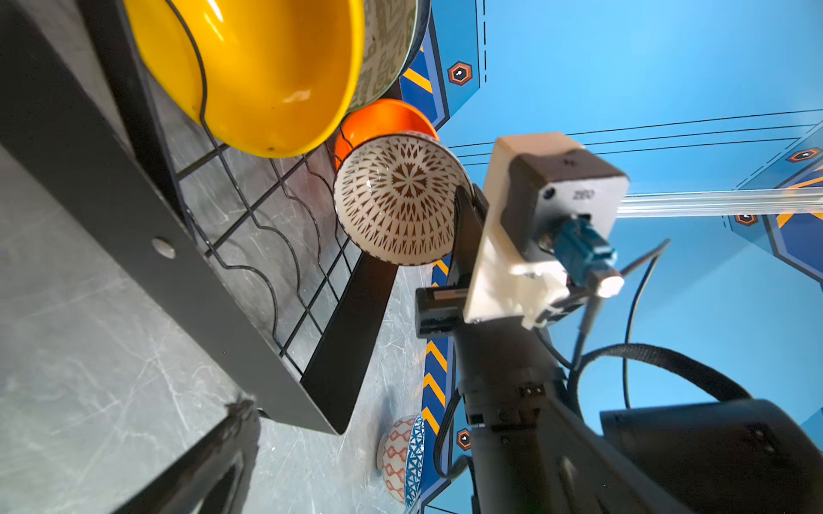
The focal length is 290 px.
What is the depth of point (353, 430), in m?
0.37
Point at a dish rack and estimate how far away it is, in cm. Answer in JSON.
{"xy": [187, 247], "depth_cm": 9.8}
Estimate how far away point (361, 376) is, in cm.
22.0
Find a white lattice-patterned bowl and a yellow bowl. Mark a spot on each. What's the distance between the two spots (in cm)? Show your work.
White lattice-patterned bowl: at (401, 175), depth ≈ 25.9 cm
Yellow bowl: at (281, 50), depth ≈ 15.0 cm
Gap across the image ≈ 7.1 cm
Depth gap = 25.9 - 15.0 = 10.9 cm
Distance = sqrt(gap across the image^2 + depth gap^2) = sqrt(7.1^2 + 10.9^2) = 13.0 cm
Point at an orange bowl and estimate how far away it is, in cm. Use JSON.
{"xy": [390, 116], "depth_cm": 28.9}
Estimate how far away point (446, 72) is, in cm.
52.5
